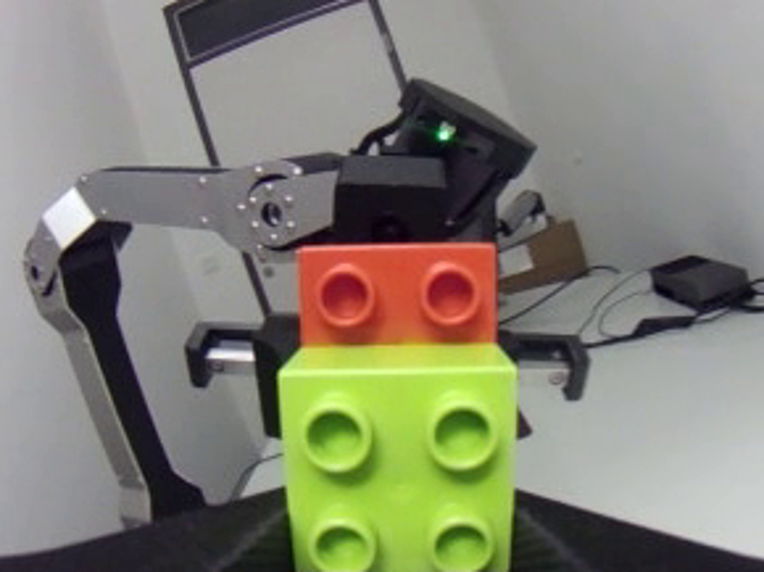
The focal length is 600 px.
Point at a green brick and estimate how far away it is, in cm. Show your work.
Pixel: (396, 409)
Edges: (286, 464), (513, 460)
Size in the image = √((513 - 286)² + (464 - 460)²) = 227 px
Physical size ≈ 3.3 cm
Depth = focal length × physical size / size in the image = 600 × 3.3 / 227 = 8.7 cm
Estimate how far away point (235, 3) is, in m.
2.542
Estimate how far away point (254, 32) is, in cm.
257.6
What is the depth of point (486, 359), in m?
0.087
